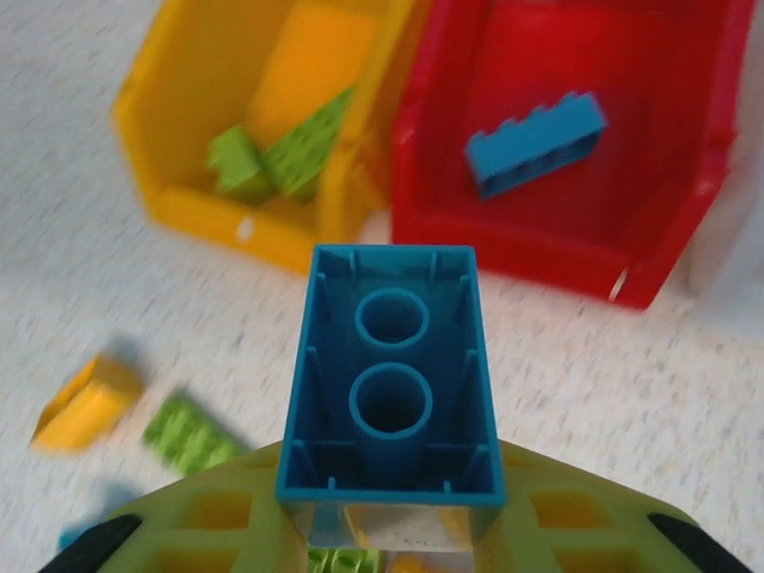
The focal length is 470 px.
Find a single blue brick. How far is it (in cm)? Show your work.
Pixel: (535, 142)
Opposite edges: (471, 171), (603, 114)
Span in the image = √((603 − 471)² + (171 − 114)²) = 144 px
True span ≈ 6.6 cm
Distance = focal length × true span / span in the image = 470 × 6.6 / 144 = 21.5 cm
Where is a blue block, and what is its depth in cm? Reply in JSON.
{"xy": [393, 394], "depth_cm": 8.1}
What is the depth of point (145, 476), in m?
0.267
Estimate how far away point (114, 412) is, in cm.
25.4
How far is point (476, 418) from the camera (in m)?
0.074
